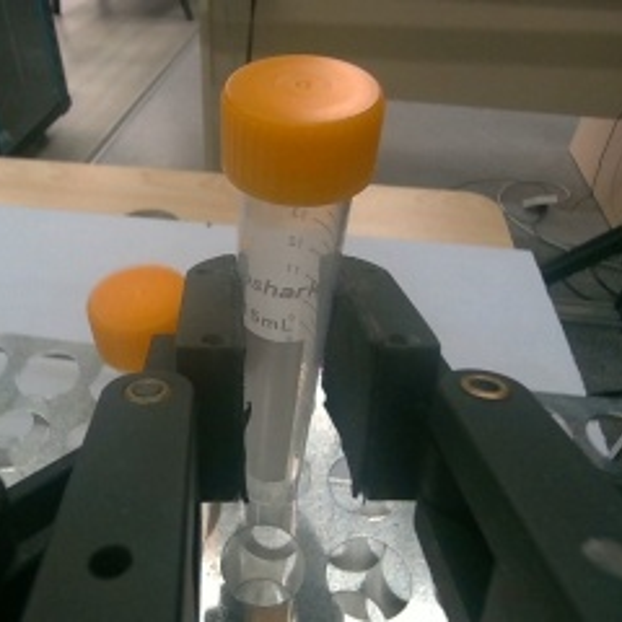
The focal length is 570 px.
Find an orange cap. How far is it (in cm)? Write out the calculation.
Position in the image: (301, 102)
Edge pixels: (221, 130), (379, 130)
Size in pixels = 379 - 221 = 158 px
Physical size ≈ 1.9 cm
Depth = focal length * physical size / size in pixels = 570 * 1.9 / 158 = 6.9 cm
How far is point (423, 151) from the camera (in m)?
1.926
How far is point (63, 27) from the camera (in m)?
2.962
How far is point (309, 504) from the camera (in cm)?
13.7
